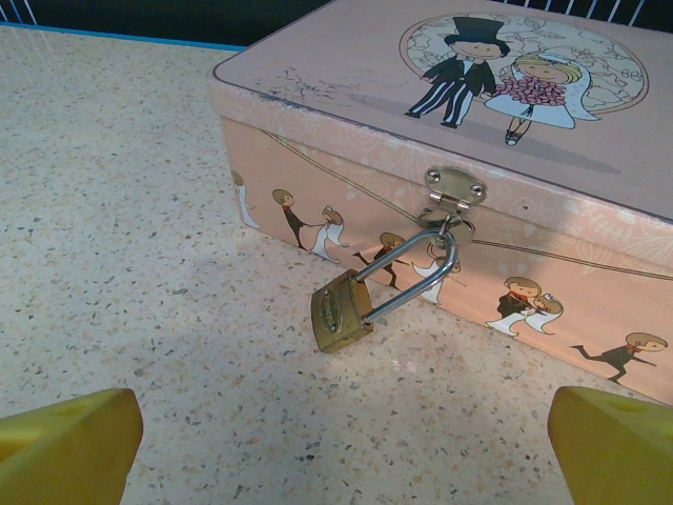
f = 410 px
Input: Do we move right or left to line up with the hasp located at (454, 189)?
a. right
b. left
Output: a.
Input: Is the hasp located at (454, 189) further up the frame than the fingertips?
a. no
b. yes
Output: b.
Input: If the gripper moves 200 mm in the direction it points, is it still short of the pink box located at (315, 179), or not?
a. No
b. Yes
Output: a.
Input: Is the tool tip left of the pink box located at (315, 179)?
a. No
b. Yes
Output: a.
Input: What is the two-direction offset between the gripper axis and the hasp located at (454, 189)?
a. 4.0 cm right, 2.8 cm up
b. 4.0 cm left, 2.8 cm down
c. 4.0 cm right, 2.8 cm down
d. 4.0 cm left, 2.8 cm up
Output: a.
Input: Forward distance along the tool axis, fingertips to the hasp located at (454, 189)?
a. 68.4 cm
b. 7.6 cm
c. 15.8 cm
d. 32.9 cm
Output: b.
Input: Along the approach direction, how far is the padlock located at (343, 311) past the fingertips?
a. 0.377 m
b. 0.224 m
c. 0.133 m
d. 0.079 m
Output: d.
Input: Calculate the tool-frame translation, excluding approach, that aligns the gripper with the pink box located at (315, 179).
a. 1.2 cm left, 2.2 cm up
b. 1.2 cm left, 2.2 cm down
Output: a.
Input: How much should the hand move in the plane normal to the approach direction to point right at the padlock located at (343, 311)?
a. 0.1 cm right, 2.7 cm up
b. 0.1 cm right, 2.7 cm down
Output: b.
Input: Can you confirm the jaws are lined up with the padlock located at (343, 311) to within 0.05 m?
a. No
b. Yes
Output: b.
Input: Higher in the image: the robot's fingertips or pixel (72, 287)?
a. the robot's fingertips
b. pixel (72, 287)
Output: b.
